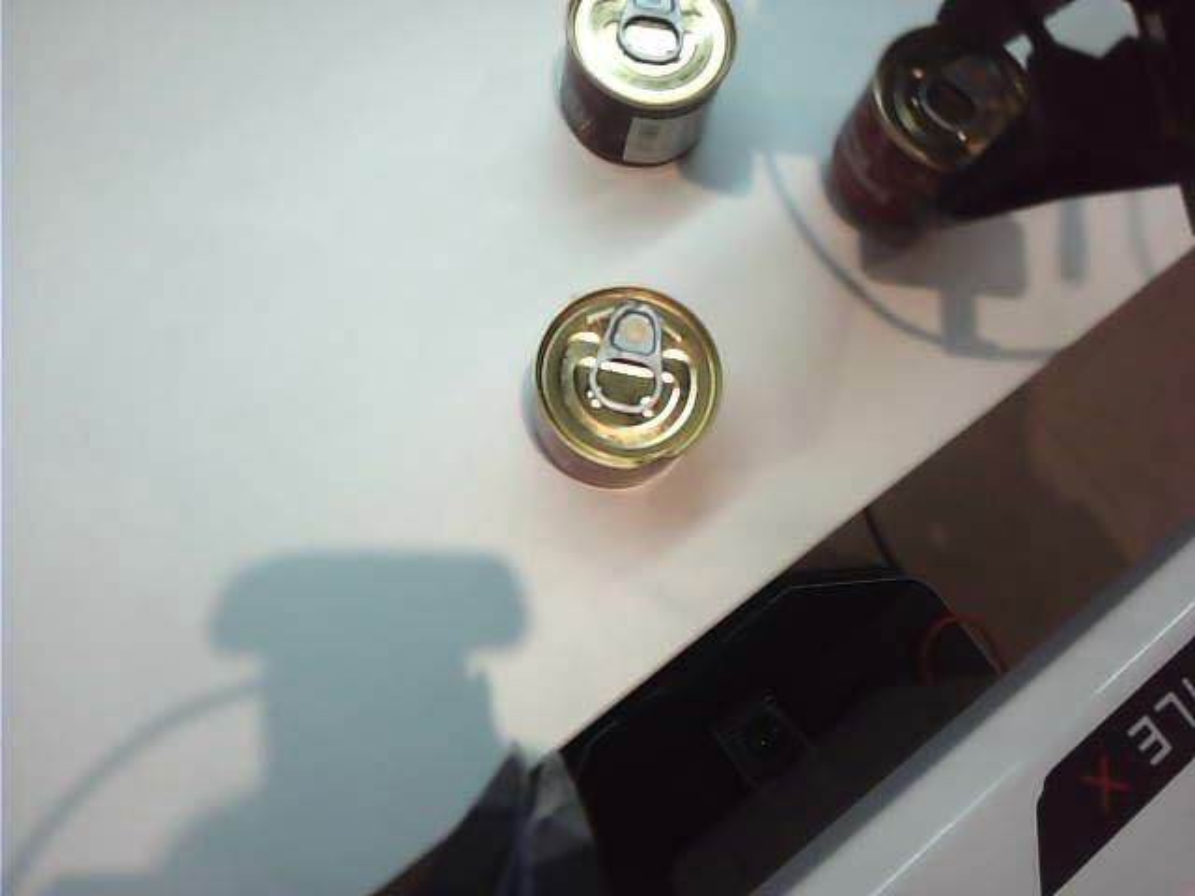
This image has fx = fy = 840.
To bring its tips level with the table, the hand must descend 16 cm.
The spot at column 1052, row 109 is 10 cm above the table.
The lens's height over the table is 26 cm.
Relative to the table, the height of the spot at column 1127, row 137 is 10 cm.
